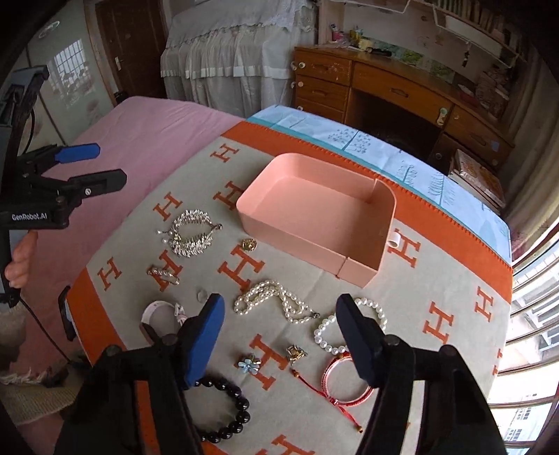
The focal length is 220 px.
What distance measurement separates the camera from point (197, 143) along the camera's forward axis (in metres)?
0.606

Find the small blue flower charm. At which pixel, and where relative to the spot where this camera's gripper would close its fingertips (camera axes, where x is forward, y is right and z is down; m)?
(248, 364), offset (0.057, -0.033, 0.086)

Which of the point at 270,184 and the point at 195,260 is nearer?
the point at 195,260

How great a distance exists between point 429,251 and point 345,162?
8.00 inches

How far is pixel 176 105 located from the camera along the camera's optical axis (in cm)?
81.1

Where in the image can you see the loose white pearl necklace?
(284, 303)

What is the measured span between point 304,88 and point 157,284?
1.201 metres

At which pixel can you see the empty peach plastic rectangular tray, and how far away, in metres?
(316, 219), 0.282 metres

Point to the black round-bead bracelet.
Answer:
[227,410]

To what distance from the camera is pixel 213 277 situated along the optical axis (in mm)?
248

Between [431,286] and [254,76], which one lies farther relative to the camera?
[254,76]

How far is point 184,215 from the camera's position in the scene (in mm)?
296

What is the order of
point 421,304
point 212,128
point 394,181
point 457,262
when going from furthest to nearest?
point 212,128 > point 394,181 > point 457,262 > point 421,304

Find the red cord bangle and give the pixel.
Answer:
(346, 385)

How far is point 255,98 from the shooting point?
112.5 cm

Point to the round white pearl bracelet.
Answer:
(318, 340)

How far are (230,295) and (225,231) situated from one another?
89 mm

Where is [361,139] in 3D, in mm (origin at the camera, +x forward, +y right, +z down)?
(385, 168, -210)

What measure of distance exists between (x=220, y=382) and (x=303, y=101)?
4.290 ft

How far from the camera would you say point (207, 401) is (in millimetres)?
173

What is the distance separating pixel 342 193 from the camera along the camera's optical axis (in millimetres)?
303

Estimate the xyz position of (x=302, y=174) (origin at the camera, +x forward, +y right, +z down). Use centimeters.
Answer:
(31.2, 3.4, -10.0)

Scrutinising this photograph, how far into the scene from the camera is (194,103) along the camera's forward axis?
0.791 m
